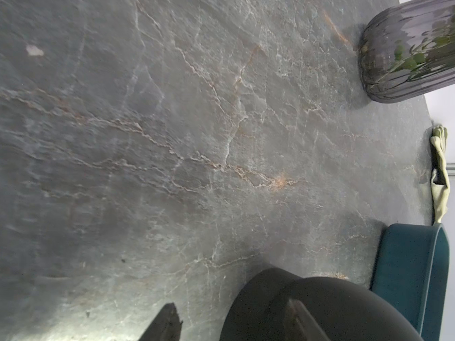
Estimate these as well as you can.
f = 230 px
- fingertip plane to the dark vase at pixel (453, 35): 20 cm
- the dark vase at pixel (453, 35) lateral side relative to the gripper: right
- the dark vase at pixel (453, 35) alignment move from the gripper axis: 22 cm to the right / 11 cm up
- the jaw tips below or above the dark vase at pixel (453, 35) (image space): below
